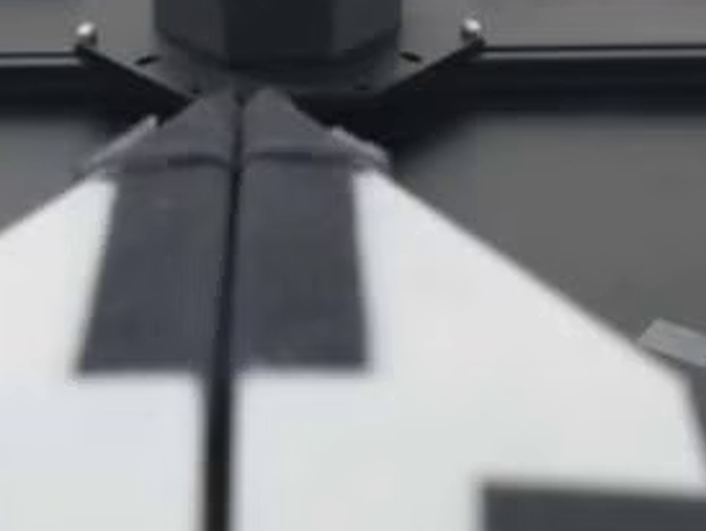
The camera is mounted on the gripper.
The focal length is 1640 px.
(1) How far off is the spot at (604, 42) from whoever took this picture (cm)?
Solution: 87.8cm
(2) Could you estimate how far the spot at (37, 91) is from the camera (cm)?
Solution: 81.8cm
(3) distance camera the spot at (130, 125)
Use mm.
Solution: 796mm
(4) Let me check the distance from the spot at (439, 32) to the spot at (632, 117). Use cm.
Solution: 10.3cm
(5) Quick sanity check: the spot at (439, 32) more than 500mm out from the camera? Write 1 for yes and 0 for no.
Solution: 1
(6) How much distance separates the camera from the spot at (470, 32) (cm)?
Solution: 81.5cm
